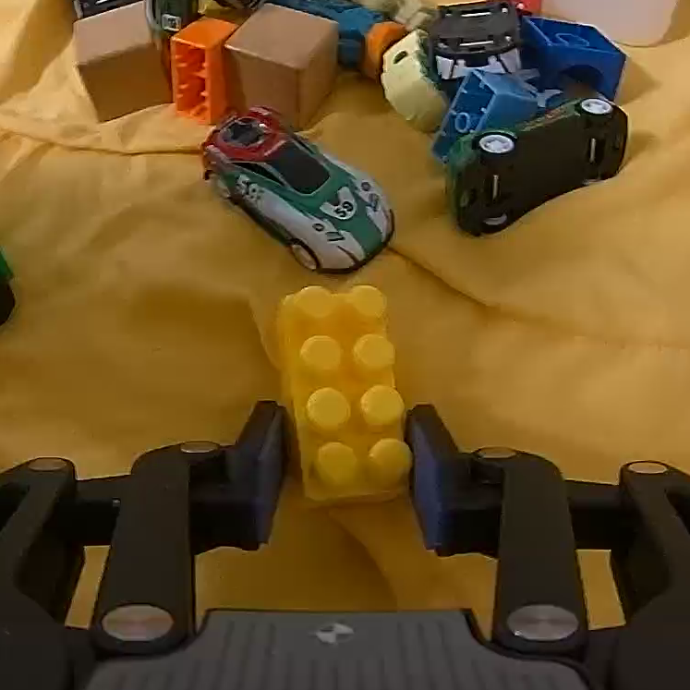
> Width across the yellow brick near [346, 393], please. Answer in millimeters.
22 mm.
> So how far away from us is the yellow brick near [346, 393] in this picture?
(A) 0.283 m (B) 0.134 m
B
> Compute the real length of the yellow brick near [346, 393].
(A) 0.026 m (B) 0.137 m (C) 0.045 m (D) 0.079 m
C
